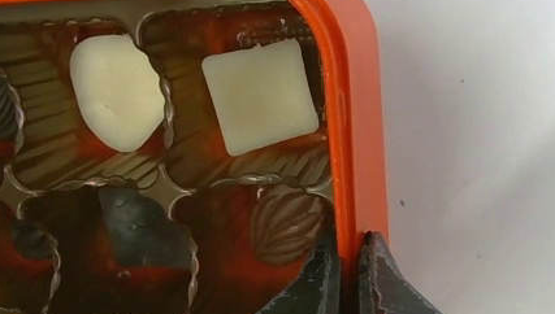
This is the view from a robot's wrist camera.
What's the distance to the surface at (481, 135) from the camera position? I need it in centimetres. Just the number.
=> 22.9
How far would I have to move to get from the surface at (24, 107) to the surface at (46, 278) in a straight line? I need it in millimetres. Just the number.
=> 65
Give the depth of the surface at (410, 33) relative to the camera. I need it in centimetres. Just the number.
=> 23.0
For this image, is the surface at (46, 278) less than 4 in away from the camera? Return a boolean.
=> False
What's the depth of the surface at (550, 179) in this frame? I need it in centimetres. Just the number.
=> 22.7
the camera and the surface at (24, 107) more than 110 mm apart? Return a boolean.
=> True
